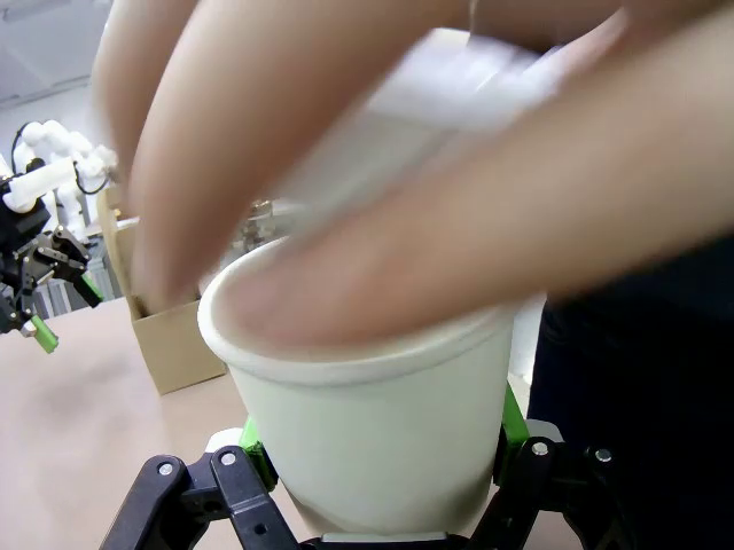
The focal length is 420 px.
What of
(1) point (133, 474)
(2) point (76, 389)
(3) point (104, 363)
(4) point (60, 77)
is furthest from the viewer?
(4) point (60, 77)

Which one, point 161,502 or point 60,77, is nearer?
point 161,502

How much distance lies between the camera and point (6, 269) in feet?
0.984

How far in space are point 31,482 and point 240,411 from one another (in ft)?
0.762

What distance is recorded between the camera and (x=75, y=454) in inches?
12.26

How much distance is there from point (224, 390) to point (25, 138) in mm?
1935

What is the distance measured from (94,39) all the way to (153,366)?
14.813 ft

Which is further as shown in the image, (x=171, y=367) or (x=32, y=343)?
(x=32, y=343)

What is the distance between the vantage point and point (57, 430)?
0.342 metres

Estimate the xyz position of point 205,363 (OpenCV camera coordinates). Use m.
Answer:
(-0.178, 0.086, 0.433)

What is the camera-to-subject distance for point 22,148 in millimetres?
1395

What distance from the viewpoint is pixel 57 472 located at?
284 mm

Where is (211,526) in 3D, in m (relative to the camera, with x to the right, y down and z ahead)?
(-0.110, 0.170, 0.247)

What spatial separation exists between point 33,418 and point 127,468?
18.9 cm

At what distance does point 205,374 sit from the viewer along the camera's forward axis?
1.434 feet

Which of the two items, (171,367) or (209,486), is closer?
(209,486)

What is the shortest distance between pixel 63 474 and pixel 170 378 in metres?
0.165

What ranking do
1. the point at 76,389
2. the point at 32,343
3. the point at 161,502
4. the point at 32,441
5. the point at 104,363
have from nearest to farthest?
1. the point at 161,502
2. the point at 32,441
3. the point at 76,389
4. the point at 104,363
5. the point at 32,343

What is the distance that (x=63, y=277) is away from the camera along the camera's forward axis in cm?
38.2

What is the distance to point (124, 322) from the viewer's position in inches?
24.04

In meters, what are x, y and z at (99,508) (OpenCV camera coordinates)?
(-0.216, 0.179, 0.252)

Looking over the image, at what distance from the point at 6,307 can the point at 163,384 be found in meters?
0.194

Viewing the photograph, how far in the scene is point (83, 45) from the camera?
3.104 meters
